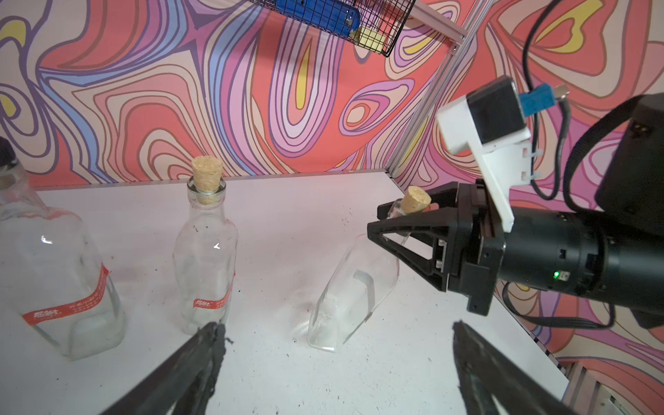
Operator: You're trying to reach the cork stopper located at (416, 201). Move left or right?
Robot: Right.
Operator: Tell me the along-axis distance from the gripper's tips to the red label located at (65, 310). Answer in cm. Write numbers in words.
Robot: Nine centimetres.
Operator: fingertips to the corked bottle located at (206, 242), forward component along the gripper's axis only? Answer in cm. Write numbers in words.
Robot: Twelve centimetres.
